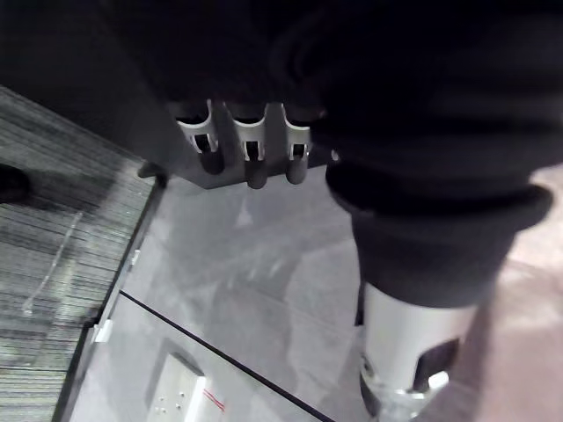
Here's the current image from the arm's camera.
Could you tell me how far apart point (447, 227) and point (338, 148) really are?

From point (447, 227) to point (338, 148) it is 35 mm.

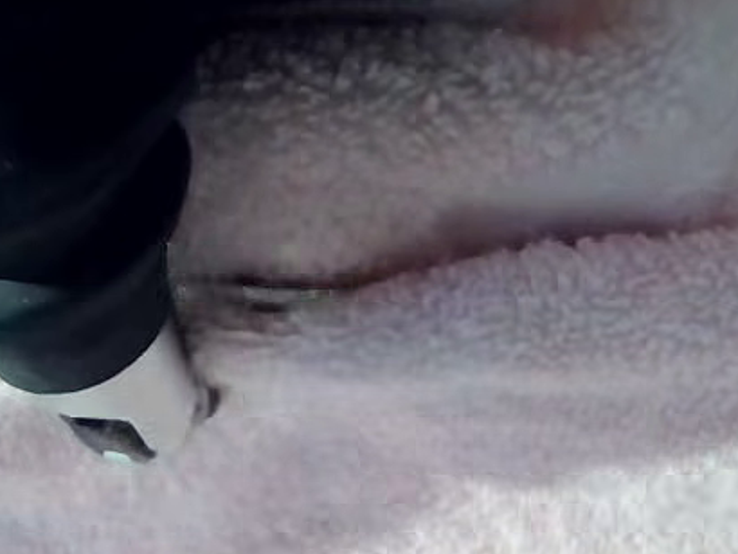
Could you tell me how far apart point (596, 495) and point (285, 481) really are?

From point (596, 495) to point (285, 481) it is 72 mm.

